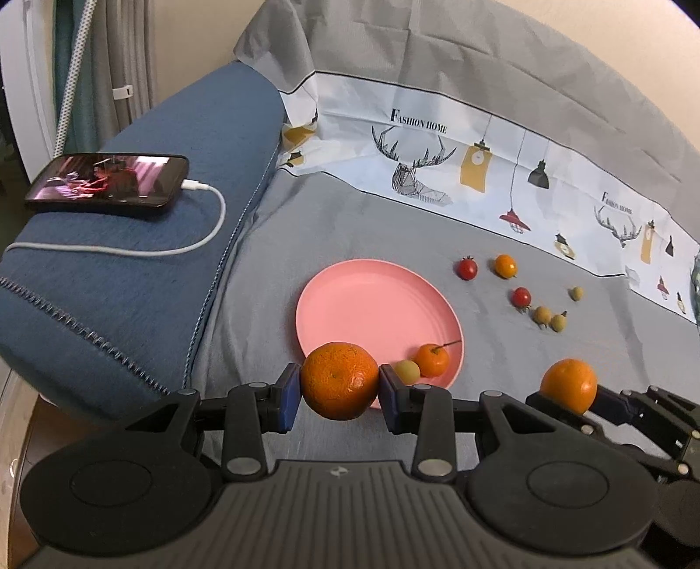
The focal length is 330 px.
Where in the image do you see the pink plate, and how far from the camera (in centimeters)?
(372,302), 40.2 centimeters

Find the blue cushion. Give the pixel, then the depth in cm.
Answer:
(173, 242), 23.6 cm

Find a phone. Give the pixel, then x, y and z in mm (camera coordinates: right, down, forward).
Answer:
(110,182), at (-199, -95, 215)

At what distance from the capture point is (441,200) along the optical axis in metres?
0.596

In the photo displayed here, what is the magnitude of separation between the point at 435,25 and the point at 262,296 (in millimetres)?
619

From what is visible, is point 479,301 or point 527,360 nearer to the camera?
point 527,360

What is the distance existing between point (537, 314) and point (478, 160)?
37.9cm

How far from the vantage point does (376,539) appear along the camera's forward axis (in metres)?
0.041

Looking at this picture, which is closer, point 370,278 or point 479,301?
point 370,278

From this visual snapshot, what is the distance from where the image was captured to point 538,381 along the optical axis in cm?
37.9

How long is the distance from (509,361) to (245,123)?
0.493 metres

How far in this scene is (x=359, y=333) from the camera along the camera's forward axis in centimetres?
37.3

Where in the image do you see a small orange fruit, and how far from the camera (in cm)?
(432,359), 34.1 cm

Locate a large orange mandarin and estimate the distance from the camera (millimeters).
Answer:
[339, 380], 129 millimeters

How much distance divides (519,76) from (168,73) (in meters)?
0.951

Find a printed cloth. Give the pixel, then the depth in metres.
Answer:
[481, 166], 0.639 metres

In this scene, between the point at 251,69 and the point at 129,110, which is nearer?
the point at 251,69

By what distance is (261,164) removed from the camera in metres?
0.465

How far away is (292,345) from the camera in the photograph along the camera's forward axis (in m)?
0.346

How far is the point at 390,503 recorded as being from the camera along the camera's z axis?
5.0 cm

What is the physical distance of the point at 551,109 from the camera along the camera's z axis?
546 mm

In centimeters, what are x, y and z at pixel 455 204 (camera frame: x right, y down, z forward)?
(22.4, -17.6, 59.9)

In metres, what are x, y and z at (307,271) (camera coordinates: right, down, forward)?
(-0.043, -0.028, 0.414)
